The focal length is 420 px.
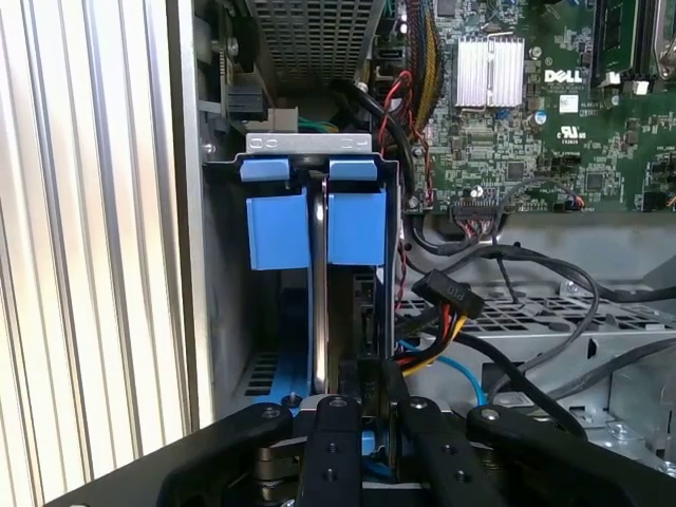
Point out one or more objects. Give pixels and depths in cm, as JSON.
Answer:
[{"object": "disk", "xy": [319, 318], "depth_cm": 15.5}, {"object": "motherboard", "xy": [528, 106], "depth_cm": 28.2}]

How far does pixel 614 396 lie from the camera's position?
0.225m

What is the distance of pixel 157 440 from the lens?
33.3 centimetres

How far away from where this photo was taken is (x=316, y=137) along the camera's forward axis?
15.0 cm

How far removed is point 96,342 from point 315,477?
30.3 cm

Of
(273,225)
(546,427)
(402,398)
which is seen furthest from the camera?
(273,225)

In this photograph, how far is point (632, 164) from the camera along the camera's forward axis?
0.295 metres

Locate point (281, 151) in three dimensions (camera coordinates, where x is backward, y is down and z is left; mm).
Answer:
(-148, -38, 20)

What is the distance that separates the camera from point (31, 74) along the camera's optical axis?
29.1cm

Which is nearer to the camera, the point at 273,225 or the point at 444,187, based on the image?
the point at 273,225

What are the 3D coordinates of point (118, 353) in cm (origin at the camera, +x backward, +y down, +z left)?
(-32.2, 7.4, 17.1)

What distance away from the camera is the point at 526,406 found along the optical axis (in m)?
0.214

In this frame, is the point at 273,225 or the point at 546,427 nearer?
the point at 546,427

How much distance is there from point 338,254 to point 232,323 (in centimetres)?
7.5

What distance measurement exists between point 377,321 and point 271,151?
0.245 feet

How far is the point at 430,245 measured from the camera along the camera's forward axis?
294 mm

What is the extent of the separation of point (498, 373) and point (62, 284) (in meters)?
0.310

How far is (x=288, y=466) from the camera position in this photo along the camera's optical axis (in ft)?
0.342
